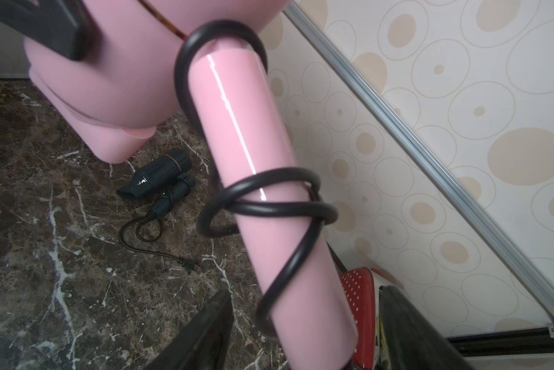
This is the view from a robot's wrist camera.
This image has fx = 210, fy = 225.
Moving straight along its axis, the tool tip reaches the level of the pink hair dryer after 3 cm.
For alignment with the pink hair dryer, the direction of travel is left.
